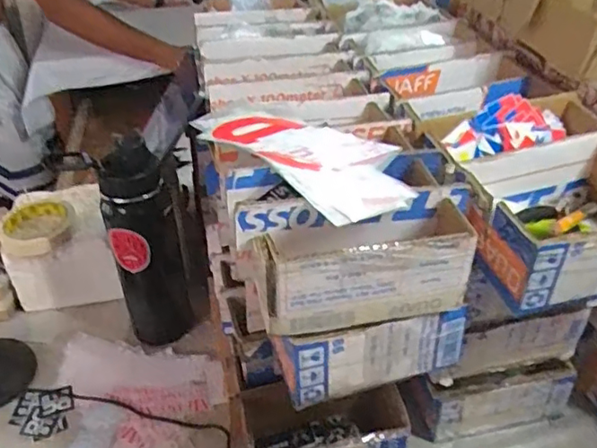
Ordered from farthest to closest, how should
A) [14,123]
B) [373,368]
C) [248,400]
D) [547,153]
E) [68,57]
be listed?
[14,123] > [68,57] > [248,400] > [547,153] > [373,368]

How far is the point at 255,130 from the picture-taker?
1.780ft

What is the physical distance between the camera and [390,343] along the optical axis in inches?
18.38

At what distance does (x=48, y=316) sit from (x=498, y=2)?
0.722 meters

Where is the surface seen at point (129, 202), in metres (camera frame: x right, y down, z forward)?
(-0.186, -0.024, 0.640)

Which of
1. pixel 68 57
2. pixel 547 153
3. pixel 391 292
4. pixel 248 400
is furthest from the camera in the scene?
pixel 68 57

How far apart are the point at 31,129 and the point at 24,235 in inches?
34.15

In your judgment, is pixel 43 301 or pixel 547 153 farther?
pixel 43 301

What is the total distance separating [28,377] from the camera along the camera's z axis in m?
0.702

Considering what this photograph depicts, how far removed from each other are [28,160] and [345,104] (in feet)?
3.827

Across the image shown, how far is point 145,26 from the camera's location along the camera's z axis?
6.654ft

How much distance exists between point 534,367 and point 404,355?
21.3 cm

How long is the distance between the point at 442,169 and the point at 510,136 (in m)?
0.092

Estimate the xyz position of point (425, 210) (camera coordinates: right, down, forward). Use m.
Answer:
(0.100, -0.011, 0.461)

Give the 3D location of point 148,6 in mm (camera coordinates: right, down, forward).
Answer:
(-466, -675, 1810)

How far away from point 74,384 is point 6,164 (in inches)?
39.01

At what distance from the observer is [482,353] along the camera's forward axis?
0.581 metres

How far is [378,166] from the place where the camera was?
0.477 meters

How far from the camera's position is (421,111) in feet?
1.983

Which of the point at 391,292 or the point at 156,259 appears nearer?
the point at 391,292

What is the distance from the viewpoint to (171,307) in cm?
75.2

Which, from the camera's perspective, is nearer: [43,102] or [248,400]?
[248,400]

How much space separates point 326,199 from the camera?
0.451 m
